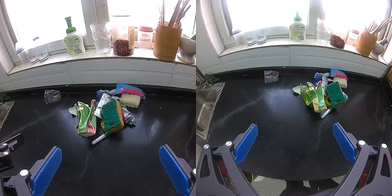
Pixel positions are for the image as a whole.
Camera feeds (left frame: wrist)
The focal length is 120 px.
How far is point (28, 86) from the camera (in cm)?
56.7
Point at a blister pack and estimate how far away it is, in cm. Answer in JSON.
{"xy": [101, 103], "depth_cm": 45.0}
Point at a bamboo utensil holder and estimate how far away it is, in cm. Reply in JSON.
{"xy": [167, 42], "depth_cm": 32.0}
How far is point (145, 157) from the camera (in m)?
0.362
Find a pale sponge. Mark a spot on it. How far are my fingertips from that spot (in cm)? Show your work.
Where the fingertips would meet: at (112, 146), depth ≈ 12.9 cm
Pale sponge: at (130, 101), depth ≈ 46.1 cm
Ahead = object depth - fingertip depth = 46.1 - 12.9 = 33.2 cm
Right of the fingertips ≈ 7.6 cm
Down from the fingertips ≈ -8.5 cm
Total distance = √(ahead² + right² + down²) = √(33.2² + 7.6² + (-8.5)²) = 35.1 cm
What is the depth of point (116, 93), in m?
0.474
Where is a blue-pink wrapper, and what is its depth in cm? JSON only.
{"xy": [129, 90], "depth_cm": 47.1}
